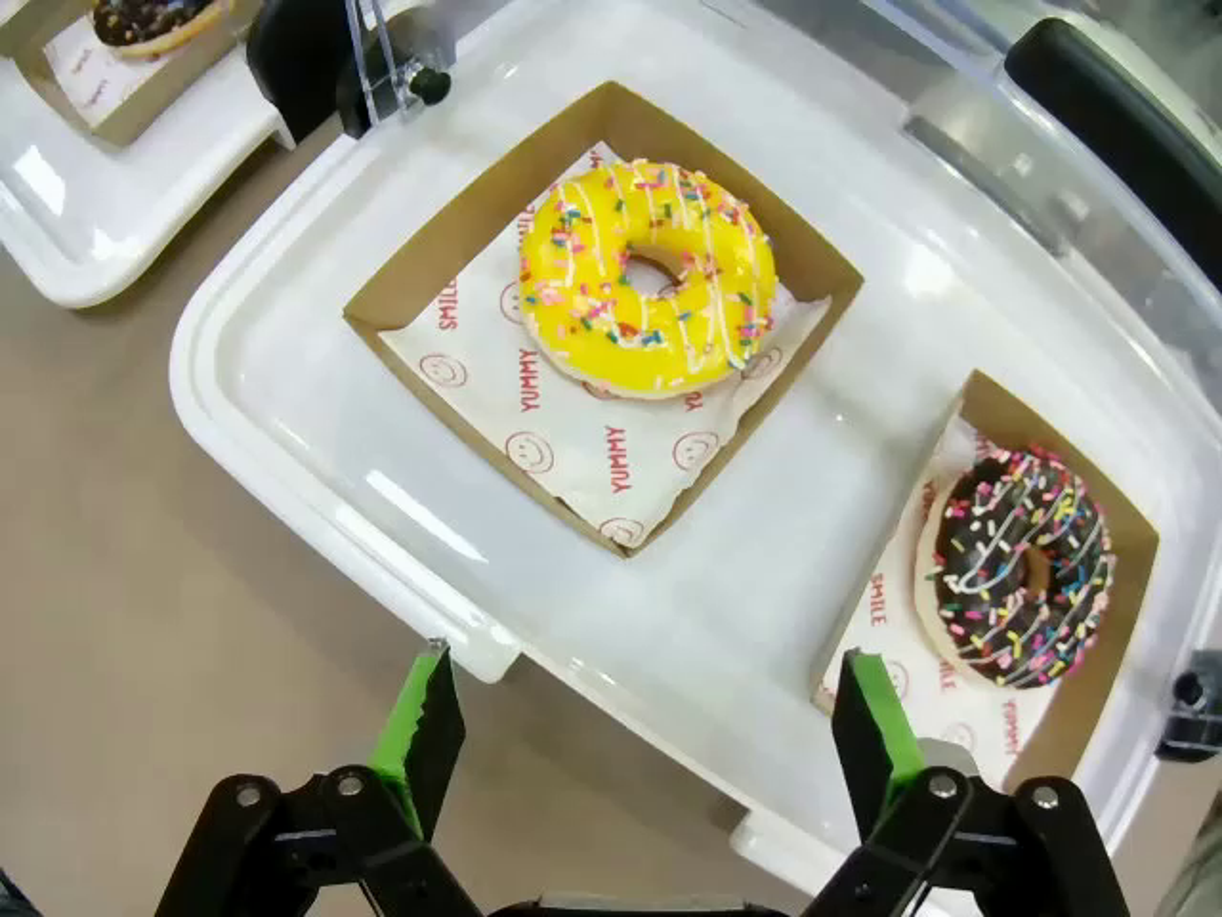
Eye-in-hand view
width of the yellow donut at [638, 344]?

approx. 3.5 in

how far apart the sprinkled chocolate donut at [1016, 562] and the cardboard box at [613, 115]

approx. 9.1 in

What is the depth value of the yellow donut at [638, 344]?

approx. 8.9 in

